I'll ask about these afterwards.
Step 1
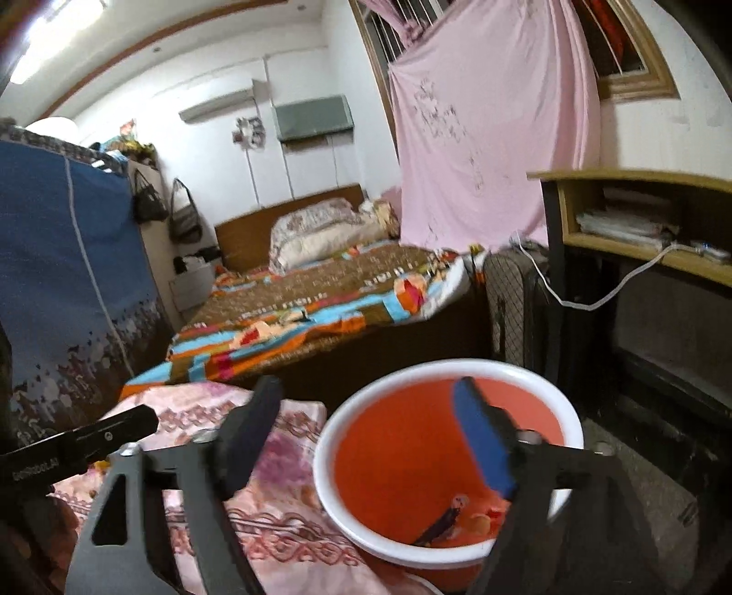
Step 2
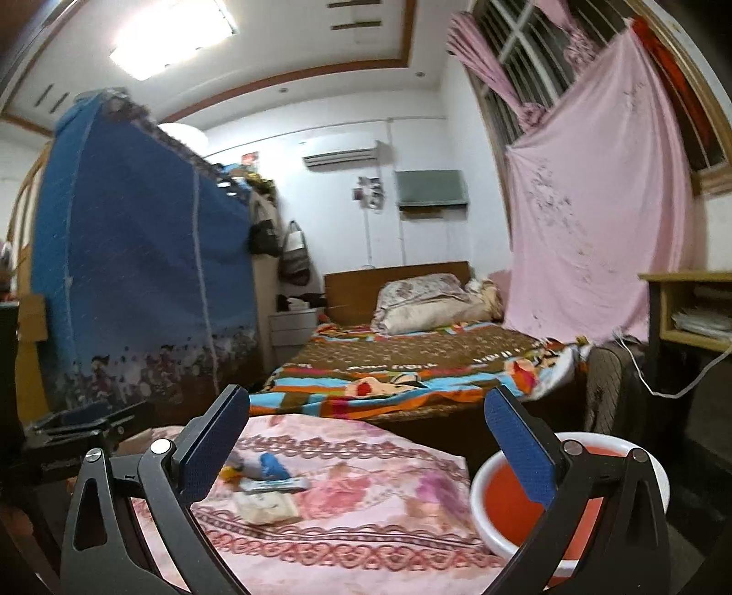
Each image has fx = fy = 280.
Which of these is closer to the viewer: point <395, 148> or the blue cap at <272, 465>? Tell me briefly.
That's the blue cap at <272, 465>.
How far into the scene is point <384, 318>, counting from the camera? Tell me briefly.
About 2177 mm.
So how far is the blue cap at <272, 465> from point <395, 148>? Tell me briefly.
3071 mm
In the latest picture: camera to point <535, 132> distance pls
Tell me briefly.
1189 mm or so.
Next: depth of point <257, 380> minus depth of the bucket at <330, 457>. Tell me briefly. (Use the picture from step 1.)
Looks like 400 mm.
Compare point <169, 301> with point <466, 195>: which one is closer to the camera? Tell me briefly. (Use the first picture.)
Point <466, 195> is in front.
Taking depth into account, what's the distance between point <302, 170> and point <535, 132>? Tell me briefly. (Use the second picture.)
I get 2303 mm.
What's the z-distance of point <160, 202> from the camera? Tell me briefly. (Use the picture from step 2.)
Roughly 950 mm from the viewpoint.
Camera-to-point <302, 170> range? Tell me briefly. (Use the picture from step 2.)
The depth is 2727 mm.
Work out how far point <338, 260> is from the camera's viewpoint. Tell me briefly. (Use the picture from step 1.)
Estimated at 1813 mm.
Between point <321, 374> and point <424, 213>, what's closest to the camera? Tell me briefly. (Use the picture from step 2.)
Pretty sure it's point <321, 374>.
